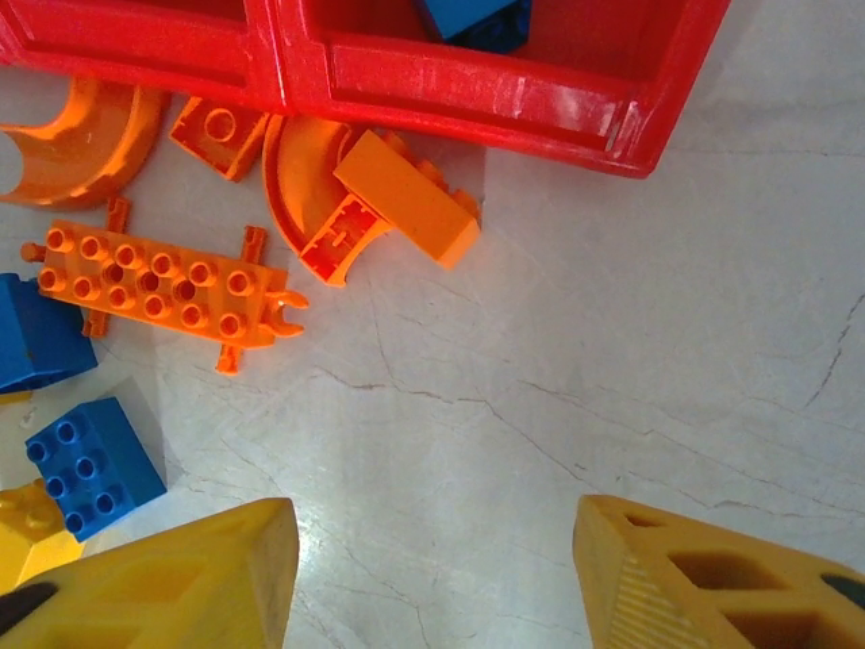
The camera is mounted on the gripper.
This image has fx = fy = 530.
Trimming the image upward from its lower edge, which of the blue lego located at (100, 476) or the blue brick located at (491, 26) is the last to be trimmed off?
the blue brick
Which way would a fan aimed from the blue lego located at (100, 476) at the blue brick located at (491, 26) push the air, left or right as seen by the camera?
right
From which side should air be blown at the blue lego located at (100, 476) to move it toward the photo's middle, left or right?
left
